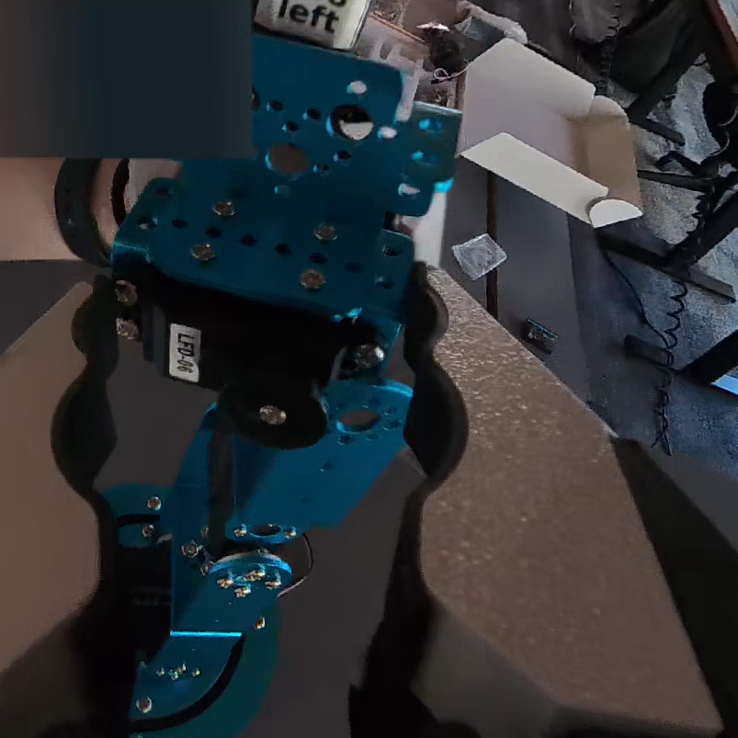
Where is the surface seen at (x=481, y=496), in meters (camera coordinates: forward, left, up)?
(0.086, -0.012, -0.014)

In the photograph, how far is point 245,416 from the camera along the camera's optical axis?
0.137 m

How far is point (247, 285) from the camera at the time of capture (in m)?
0.134

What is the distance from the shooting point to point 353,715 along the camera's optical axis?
0.406 metres

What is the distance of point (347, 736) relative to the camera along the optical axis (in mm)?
399

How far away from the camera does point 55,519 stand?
78 mm

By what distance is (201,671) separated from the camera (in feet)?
0.948

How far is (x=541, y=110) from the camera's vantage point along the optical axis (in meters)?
1.546

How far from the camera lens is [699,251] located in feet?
9.214

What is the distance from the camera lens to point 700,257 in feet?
9.340
